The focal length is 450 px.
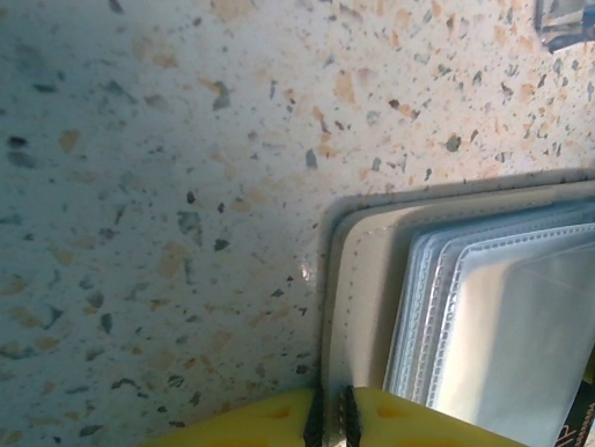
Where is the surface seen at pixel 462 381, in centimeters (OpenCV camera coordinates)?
(3.8, 3.6, 10.0)

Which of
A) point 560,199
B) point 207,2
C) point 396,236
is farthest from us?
point 560,199

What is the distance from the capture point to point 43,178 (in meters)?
0.055

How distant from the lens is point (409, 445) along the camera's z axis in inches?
2.57

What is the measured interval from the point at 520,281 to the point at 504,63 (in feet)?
0.154

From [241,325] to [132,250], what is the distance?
0.074 ft

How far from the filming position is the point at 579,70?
0.310 feet

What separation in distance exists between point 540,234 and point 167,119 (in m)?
0.081

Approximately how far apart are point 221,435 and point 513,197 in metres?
0.076

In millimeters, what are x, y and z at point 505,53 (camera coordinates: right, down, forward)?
(39, -32, 82)

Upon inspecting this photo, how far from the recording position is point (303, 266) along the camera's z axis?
0.077m

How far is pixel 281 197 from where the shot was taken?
7.1 centimetres

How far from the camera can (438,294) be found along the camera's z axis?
0.088 m

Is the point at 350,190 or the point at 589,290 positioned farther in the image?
the point at 589,290

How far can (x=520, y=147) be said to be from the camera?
94 mm

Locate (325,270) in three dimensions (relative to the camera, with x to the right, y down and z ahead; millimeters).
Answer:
(5, 8, 80)

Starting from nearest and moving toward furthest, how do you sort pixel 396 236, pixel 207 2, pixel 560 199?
pixel 207 2, pixel 396 236, pixel 560 199

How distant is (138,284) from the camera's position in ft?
0.212

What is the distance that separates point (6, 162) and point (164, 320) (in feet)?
0.097

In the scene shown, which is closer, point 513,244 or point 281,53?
point 281,53

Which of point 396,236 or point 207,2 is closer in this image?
point 207,2

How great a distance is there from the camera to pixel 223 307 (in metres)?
0.073
